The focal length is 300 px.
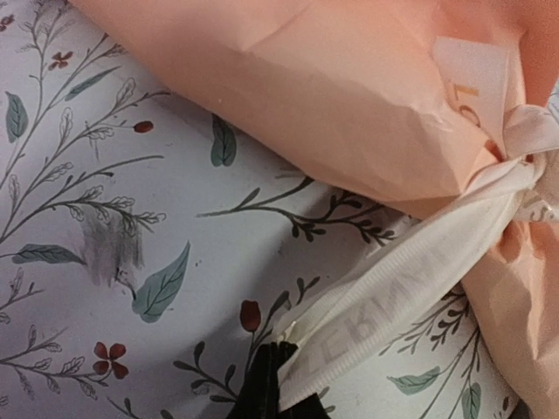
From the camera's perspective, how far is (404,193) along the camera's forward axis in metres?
0.083

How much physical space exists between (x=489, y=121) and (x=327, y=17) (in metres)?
0.058

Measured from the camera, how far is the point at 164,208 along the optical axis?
0.103 m

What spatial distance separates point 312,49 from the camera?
68 millimetres

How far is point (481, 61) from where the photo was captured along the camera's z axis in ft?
0.230

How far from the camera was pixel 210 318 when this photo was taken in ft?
0.316

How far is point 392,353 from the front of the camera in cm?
10.5

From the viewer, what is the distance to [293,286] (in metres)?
0.105

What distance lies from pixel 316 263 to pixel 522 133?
0.283 feet

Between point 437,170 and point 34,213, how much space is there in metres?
0.142

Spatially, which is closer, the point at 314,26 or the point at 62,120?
the point at 314,26

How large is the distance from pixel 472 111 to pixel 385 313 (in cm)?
6.5

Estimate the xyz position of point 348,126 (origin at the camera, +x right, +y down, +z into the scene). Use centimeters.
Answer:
(1.9, -2.2, 7.8)

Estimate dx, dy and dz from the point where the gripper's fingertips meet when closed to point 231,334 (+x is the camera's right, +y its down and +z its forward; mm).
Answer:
(-16, -7, 2)

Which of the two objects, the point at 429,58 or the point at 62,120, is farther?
the point at 62,120

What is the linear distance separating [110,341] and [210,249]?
51mm

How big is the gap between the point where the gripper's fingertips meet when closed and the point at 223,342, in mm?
19

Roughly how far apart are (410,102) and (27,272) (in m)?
0.143

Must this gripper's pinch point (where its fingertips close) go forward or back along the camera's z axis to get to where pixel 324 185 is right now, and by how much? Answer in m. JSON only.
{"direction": "forward", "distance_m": 0.025}

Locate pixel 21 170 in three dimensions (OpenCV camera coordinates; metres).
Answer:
(-0.109, -0.015, 0.094)

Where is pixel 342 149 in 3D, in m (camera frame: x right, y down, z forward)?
(0.019, -0.016, 0.083)

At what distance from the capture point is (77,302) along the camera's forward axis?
87 millimetres

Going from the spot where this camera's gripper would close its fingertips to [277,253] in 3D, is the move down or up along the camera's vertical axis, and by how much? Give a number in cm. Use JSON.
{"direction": "up", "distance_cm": 3.4}

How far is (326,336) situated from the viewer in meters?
0.069

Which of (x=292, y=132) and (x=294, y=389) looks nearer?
(x=294, y=389)
